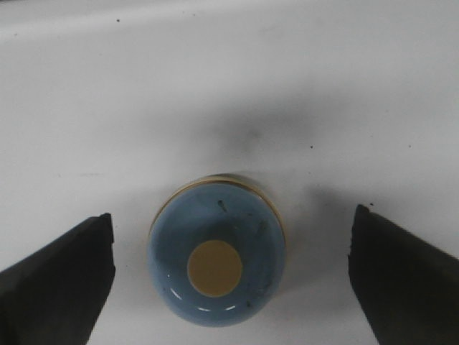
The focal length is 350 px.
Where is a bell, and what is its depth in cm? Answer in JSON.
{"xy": [216, 260], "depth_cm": 13.3}
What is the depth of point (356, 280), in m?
0.100
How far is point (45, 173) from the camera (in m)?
0.176
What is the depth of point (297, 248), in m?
0.175
